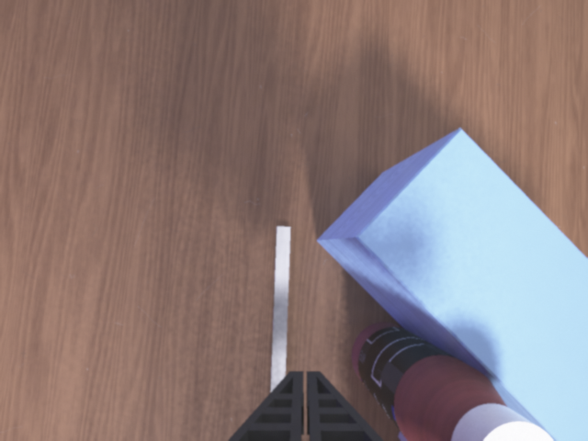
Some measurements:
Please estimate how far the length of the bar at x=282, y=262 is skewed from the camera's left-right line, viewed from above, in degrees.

88°

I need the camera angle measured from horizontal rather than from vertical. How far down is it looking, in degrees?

83°

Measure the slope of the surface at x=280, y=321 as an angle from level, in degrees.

0°

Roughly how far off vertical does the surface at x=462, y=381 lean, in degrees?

19°

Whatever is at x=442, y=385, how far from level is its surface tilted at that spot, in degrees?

71°

